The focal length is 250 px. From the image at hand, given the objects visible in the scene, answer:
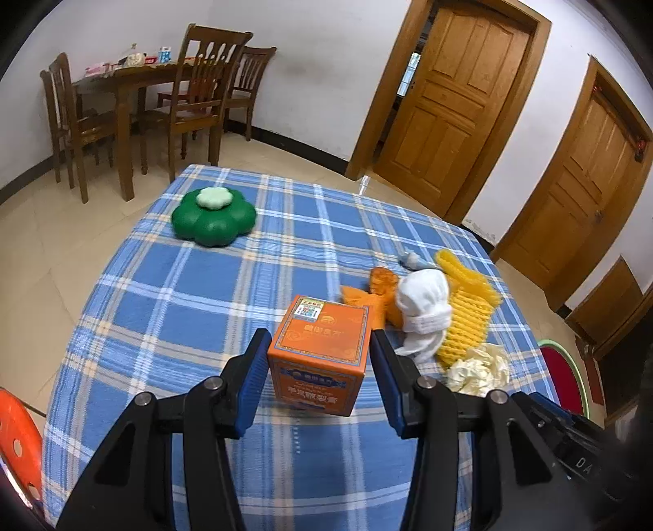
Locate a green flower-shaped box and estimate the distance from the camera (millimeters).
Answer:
[212,217], 233 millimeters

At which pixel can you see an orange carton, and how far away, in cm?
[323, 347], 10.8 cm

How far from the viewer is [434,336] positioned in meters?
0.19

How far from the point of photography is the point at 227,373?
0.264 ft

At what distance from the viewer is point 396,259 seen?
31.3 centimetres

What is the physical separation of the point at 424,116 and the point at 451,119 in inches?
9.52

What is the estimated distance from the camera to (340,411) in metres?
0.12

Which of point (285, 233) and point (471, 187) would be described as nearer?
point (285, 233)

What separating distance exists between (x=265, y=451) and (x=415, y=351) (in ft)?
0.46

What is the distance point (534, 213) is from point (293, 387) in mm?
2302

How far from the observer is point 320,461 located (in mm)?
131

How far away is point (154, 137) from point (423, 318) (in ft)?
8.58

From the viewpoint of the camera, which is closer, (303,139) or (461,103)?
(461,103)

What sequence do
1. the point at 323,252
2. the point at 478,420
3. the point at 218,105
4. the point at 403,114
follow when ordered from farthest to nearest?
1. the point at 403,114
2. the point at 218,105
3. the point at 323,252
4. the point at 478,420

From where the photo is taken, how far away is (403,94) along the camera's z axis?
69.22 inches

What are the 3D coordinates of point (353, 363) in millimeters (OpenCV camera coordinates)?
(13, 40, 102)

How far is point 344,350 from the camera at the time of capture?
0.353 feet

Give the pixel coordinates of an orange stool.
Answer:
(16,433)

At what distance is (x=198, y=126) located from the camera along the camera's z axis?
42.78 inches

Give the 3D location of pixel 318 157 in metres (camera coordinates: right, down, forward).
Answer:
(-0.038, -0.940, 1.951)

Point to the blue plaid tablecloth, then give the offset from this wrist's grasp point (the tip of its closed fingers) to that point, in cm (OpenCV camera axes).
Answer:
(184, 294), offset (-11.9, -1.4, 6.1)
